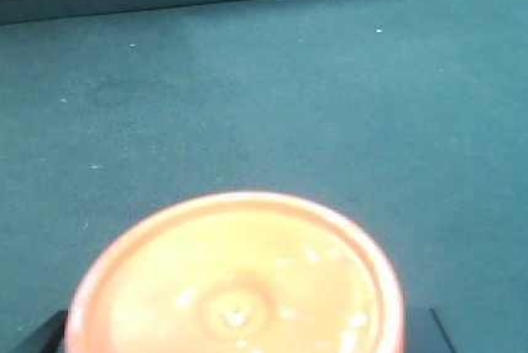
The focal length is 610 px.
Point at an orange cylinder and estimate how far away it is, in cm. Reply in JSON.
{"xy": [235, 328], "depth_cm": 8.5}
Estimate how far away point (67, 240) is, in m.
0.54
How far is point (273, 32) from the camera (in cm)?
81.8
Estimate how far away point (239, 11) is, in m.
0.85
